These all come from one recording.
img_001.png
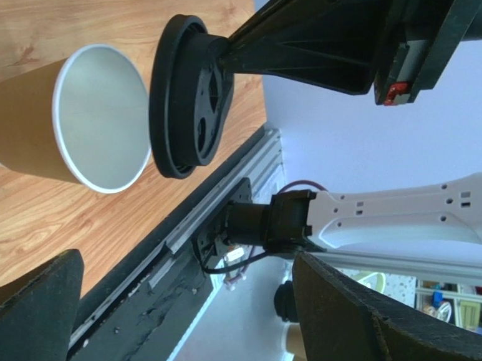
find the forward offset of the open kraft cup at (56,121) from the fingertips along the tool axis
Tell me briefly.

Approx. 88 mm.

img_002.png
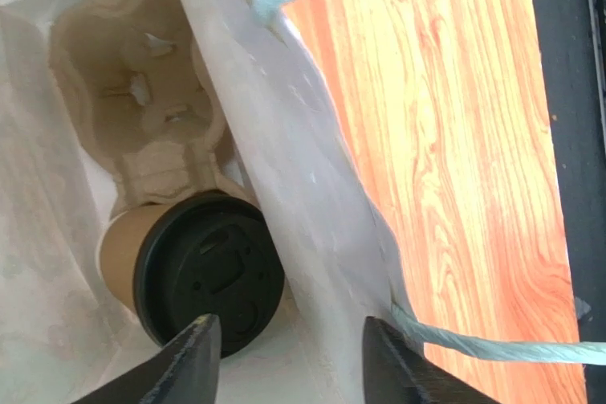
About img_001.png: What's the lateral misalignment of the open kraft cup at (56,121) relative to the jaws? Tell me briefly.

Roughly 69 mm left.

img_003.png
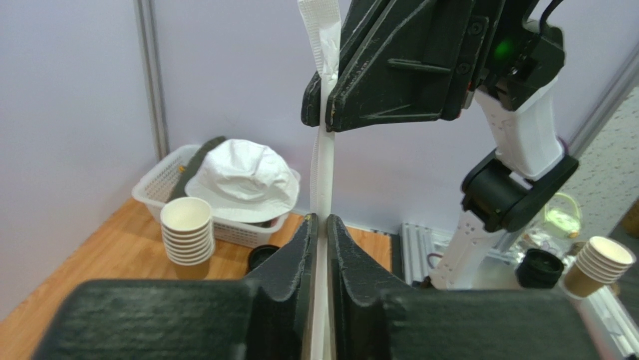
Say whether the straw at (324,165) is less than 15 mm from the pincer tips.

Nope

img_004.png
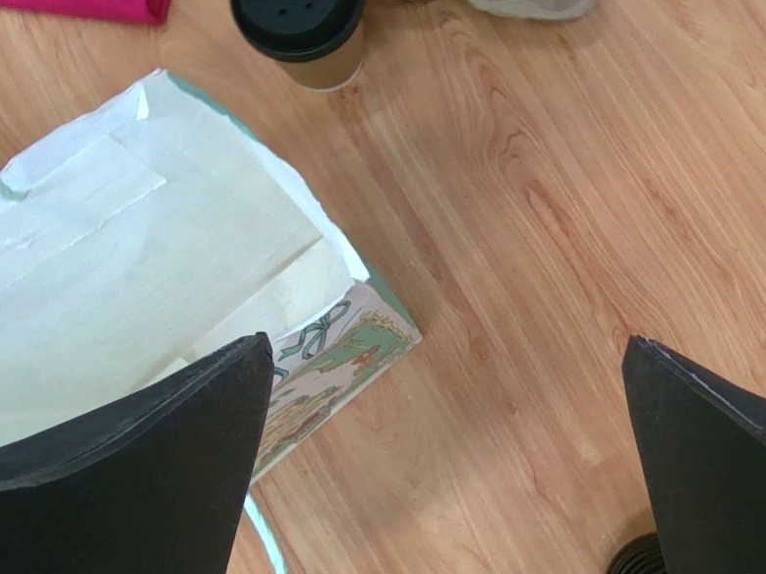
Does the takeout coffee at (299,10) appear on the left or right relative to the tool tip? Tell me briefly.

Left for the takeout coffee at (299,10).

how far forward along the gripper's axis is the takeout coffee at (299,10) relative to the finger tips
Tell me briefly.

306 mm ahead.

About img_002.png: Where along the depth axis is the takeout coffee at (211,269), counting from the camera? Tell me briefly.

Estimated at 252 mm.

